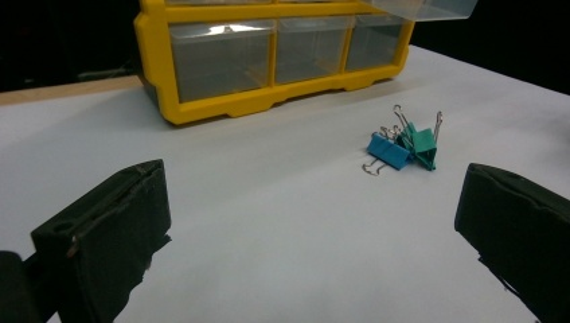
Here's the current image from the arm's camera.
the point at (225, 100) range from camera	334 mm.
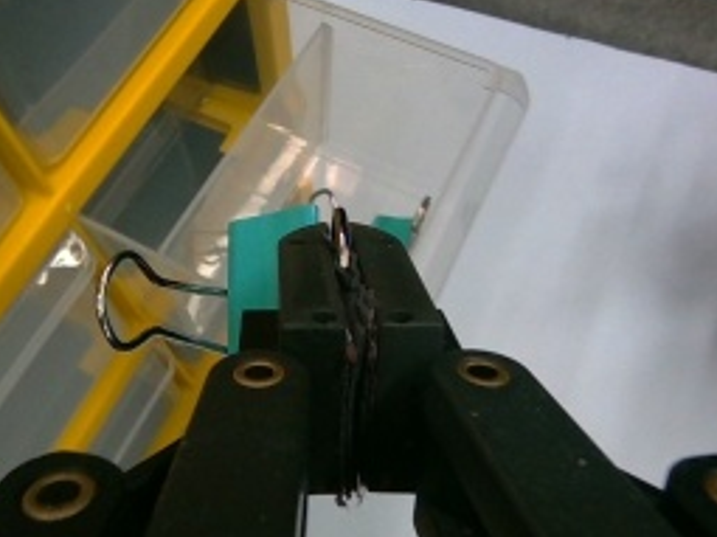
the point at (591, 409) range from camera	365 mm.
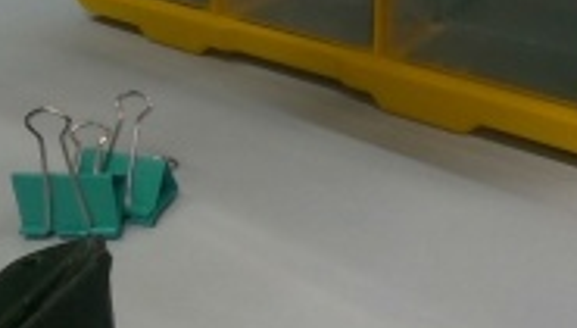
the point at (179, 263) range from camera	272 mm.
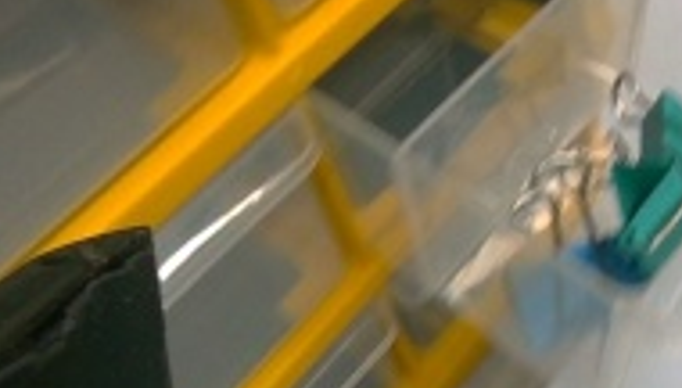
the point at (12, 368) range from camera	68 mm.
